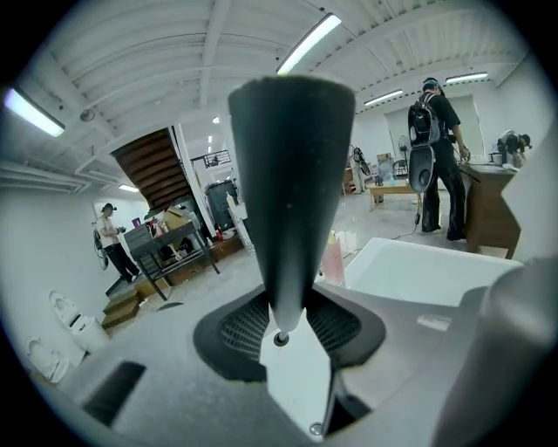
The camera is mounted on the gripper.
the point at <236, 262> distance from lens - 78.0in
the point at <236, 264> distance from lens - 76.2in
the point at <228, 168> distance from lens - 282.4in
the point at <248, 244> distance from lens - 79.2in
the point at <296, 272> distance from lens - 2.5in
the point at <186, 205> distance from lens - 103.7in
